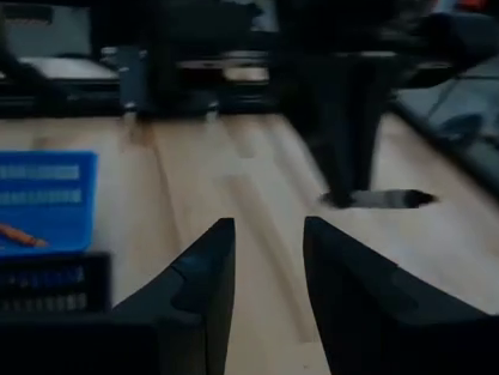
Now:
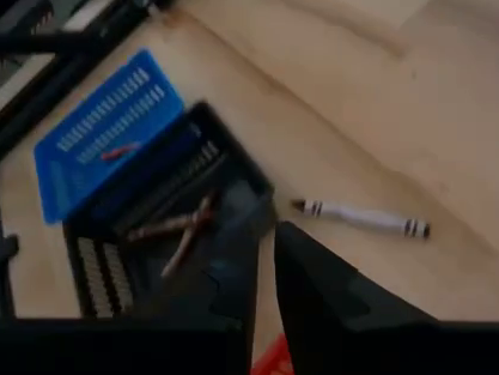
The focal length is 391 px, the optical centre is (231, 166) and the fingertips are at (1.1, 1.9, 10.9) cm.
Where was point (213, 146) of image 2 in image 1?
[84, 300]
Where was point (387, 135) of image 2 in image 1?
out of view
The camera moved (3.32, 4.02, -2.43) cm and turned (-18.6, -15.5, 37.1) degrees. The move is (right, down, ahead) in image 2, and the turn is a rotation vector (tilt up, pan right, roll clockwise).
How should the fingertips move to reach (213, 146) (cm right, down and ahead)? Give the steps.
Same point in image 1: (84, 300)
Lens distortion: small
Corrected for the turn = (84, 300) rotated by (18.6, 15.5, -37.1) degrees = (256, 196)
Shift in y = 196 − 146 = 50 px
Pixels from centre = 196 − 166 = 30 px
Depth = (focal length × move down − pixels from centre × move ahead) / shift = (391 × 4.02 − 30 × (-2.43)) / 50 = (1571.82 − (-72.9)) / 50 = 1644.72 / 50 = 32.9 cm
Right of the camera = (x − centre x) × depth / focal length = (213 − 231) × 32.9 / 391 = -1.5 cm
Down from the camera = (y − centre y) × depth / focal length = (146 − 166) × 32.9 / 391 = -1.7 cm
Offset = (right, down, depth) − fingertips = (-1.5, -1.7, 32.9) − (1.1, 1.9, 10.9) = (-2.6, -3.6, 22.0) cm
Is that point where the fingertips would close? no
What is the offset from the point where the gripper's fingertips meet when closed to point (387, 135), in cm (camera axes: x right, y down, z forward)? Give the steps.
Same point in image 1: out of view, so can't triangulate
Depth by eye ≈ 27.0 cm
Right of the camera = (x − centre x) × depth / focal length = (387 − 231) × 27.0 / 391 = 10.8 cm
Down from the camera = (y − centre y) × depth / focal length = (135 − 166) × 27.0 / 391 = -2.1 cm
Offset = (right, down, depth) − fingertips = (10.8, -2.1, 27.0) − (1.1, 1.9, 10.9) = (9.7, -4.0, 16.1) cm
Is that point where the fingertips would close? no
